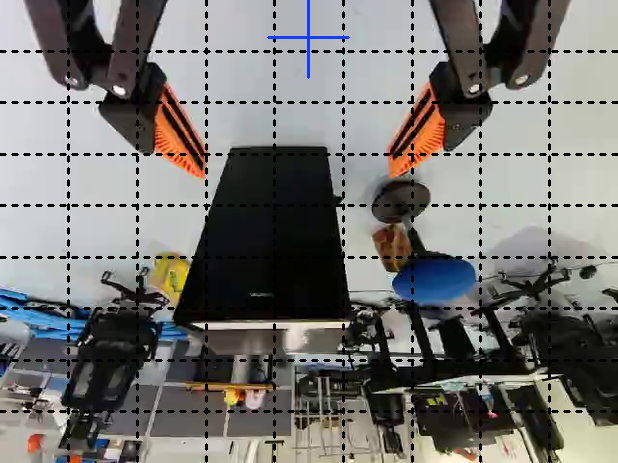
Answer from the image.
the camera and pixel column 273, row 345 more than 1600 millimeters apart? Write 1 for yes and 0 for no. 0
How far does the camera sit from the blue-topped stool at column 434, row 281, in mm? 880 millimeters
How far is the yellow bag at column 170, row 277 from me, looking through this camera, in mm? 1686 millimeters
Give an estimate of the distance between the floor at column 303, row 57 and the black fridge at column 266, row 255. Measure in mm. 696 millimeters
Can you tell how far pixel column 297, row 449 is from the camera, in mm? 5126 millimeters
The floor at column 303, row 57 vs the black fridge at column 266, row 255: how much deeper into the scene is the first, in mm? 108 millimeters
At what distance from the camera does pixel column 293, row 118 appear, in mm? 969 millimeters
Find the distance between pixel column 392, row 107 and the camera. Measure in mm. 935 millimeters
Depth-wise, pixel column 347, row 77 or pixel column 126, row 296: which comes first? pixel column 347, row 77
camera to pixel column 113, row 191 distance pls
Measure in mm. 1281 millimeters
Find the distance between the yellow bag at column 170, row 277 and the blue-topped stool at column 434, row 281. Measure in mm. 1675 millimeters
